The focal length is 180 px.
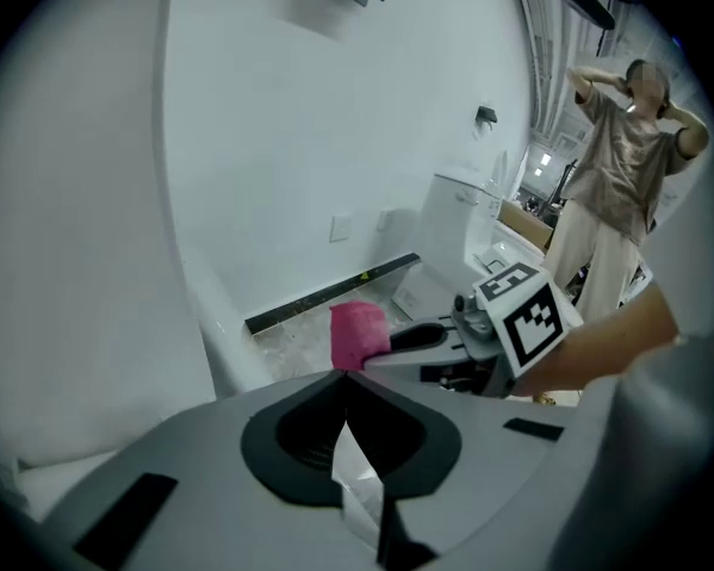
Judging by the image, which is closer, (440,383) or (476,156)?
(440,383)

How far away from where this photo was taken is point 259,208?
1.188 feet

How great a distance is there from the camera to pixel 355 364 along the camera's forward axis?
18.7cm

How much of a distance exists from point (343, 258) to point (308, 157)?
0.386m

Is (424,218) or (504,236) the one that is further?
(504,236)

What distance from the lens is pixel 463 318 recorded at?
17.9cm

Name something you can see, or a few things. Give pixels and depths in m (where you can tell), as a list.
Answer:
- cloth (357, 331): 0.193 m
- person (621, 179)

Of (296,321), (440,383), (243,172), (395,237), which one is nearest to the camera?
(440,383)

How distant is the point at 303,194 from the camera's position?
42.2 cm

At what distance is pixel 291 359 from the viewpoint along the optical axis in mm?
560

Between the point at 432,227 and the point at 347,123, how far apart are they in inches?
16.43

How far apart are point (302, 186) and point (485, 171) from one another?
166.6 cm

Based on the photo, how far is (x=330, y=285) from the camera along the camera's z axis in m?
0.734

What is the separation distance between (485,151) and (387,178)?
117.1cm

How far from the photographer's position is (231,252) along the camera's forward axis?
1.229ft

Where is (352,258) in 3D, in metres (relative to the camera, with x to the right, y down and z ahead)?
(-0.019, -0.112, 0.727)

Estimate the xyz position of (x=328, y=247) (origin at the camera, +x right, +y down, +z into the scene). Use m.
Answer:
(-0.097, -0.131, 0.600)

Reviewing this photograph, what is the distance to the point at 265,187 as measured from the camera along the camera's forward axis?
34.2cm
